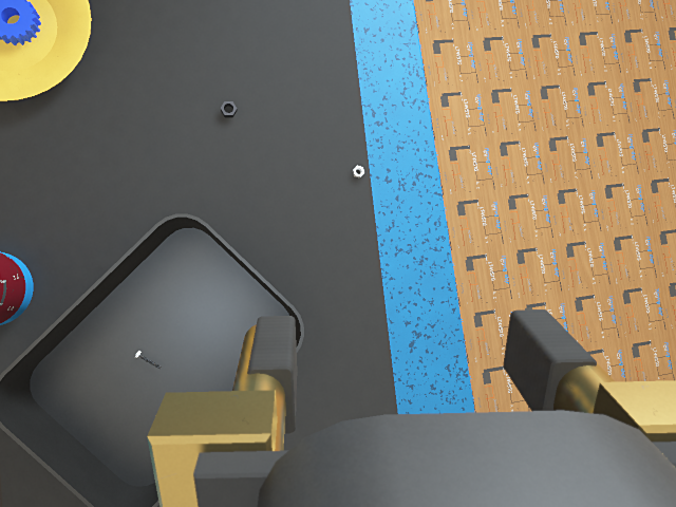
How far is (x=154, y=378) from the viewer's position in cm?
40.7

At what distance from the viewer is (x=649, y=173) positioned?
1659 millimetres

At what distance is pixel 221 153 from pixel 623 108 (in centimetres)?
165.0

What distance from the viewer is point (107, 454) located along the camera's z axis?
1.293ft

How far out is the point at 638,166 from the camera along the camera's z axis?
165.3 cm

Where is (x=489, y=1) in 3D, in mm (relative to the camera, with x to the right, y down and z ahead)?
(479, -805, 1586)

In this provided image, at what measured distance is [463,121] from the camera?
1533 mm

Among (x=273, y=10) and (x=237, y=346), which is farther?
(x=273, y=10)

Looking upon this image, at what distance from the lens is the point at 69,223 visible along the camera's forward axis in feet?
1.326

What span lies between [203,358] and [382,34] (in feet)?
1.154

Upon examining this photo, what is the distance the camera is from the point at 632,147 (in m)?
1.654

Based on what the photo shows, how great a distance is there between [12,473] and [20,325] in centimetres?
11.9

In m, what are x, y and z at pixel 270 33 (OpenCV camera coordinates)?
(-0.064, -0.208, 0.455)

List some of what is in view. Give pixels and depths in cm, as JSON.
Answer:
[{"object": "bin", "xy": [97, 374], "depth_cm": 39.7}, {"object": "bolt", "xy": [148, 360], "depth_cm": 40.2}, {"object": "gear", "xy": [15, 30], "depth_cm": 39.2}, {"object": "nut", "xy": [361, 170], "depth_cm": 45.9}]

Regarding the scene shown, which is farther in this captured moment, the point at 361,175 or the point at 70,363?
the point at 361,175

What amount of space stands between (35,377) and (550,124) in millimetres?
1608

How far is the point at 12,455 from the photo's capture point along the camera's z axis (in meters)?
0.381
